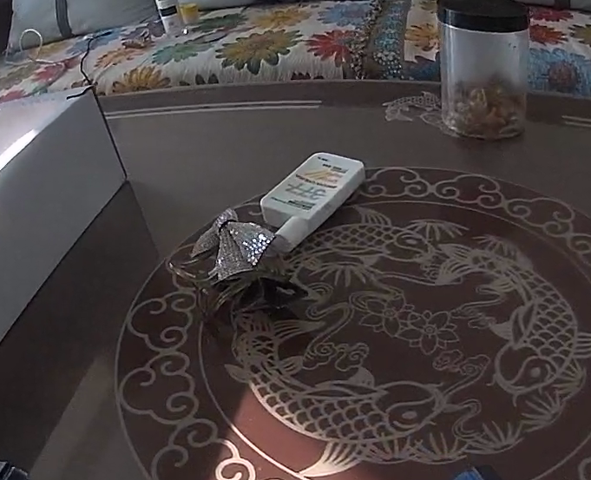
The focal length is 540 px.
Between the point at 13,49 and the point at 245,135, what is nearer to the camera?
the point at 245,135

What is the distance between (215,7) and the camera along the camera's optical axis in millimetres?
1258

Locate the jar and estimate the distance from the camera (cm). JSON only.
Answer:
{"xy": [482, 66], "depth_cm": 43.1}

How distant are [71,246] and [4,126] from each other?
159mm

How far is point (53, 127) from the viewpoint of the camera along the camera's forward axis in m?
0.386

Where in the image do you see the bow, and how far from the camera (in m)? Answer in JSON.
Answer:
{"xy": [231, 252], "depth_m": 0.300}

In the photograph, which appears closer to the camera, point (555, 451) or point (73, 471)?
point (555, 451)

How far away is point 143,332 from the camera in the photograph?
0.327 meters

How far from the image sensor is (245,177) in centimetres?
45.7

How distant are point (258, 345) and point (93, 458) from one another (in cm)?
11.5

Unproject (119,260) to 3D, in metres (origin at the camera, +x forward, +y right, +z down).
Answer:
(0.393, -0.134, 0.014)

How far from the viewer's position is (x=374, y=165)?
44.5 cm

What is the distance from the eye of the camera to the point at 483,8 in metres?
0.408

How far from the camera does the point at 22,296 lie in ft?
1.180

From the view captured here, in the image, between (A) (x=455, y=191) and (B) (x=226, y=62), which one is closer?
(A) (x=455, y=191)

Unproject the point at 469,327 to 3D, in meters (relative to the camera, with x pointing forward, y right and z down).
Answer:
(0.296, 0.101, 0.048)

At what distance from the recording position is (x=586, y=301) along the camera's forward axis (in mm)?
298

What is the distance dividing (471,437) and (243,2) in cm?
121.8

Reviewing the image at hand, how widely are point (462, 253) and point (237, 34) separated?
85.7cm
